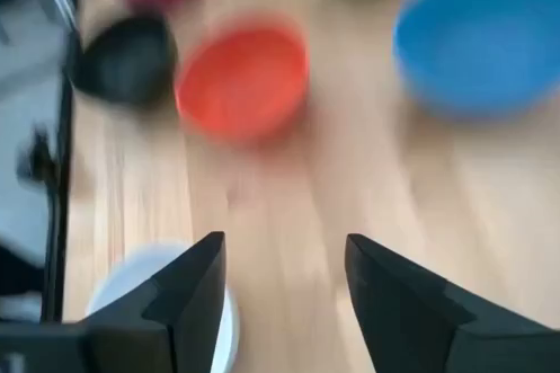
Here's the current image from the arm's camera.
> Relative to the claw's center line in the wrist camera, how far up or down is the light blue bowl seen at (492, 46) in cm? Roughly is fine.
up 6cm
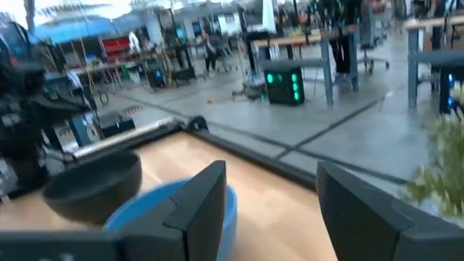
> Relative to the claw's center line in the wrist camera, how far up or down is the light blue bowl seen at (145, 201) in cm? Roughly is fine.
down 16cm
